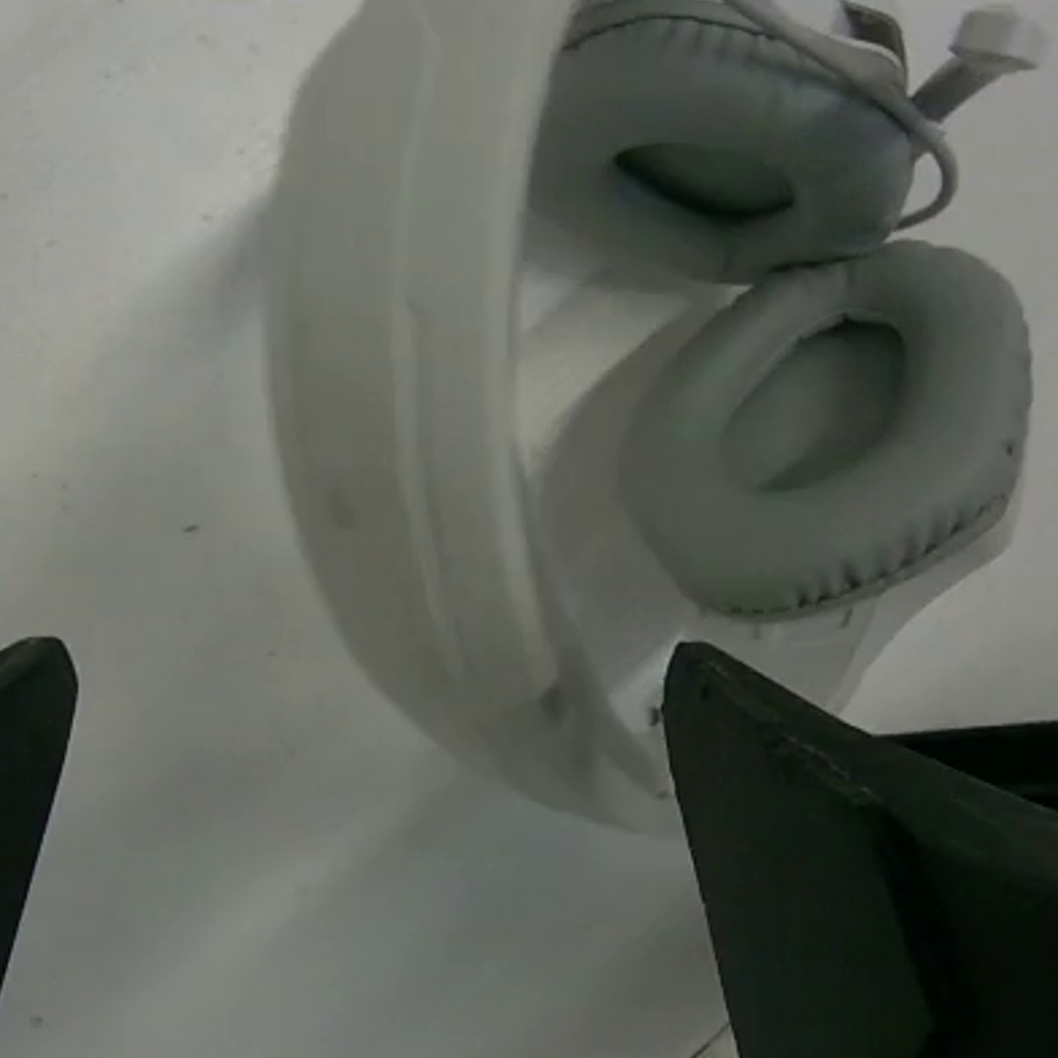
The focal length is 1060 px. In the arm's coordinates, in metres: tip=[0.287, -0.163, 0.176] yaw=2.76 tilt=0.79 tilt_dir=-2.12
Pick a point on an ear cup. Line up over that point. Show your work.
Ear cup: at (832, 438)
Going straight down, the gripper lands at: (339, 623)
Offset right in the picture ≈ 0.126 m
Offset up in the picture ≈ 0.030 m
Picture right, in the arm's axes = (cos(yaw), sin(yaw)) = (cos(2.76), sin(2.76)) = (-0.928, 0.372)
Picture up, in the arm's axes = (-sin(yaw), cos(yaw)) = (-0.372, -0.928)
Move = offset right × picture right + offset up × picture up = 0.126 × (-0.928, 0.372) + 0.030 × (-0.372, -0.928) = (-0.128, 0.019) m
Goal = tip + move = (0.287, -0.163) + (-0.128, 0.019) = (0.159, -0.144) m
Length of the move = √((-0.128)² + 0.019²) = 0.129 m
Already lined up (within 0.02 m)? 0.129 ≥ 0.02, so no
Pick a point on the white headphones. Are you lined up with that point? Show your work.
White headphones: at (632, 66)
Going straight down, the gripper lands at: (339, 623)
Offset right in the picture ≈ 0.064 m
Offset up in the picture ≈ 0.106 m
Picture right, in the arm's axes = (cos(yaw), sin(yaw)) = (cos(2.76), sin(2.76)) = (-0.928, 0.372)
Picture up, in the arm's axes = (-sin(yaw), cos(yaw)) = (-0.372, -0.928)
Move = offset right × picture right + offset up × picture up = 0.064 × (-0.928, 0.372) + 0.106 × (-0.372, -0.928) = (-0.099, -0.075) m
Goal = tip + move = (0.287, -0.163) + (-0.099, -0.075) = (0.188, -0.238) m
Length of the move = √((-0.099)² + (-0.075)²) = 0.124 m
Lined up (within 0.02 m)? 0.124 ≥ 0.02, so no
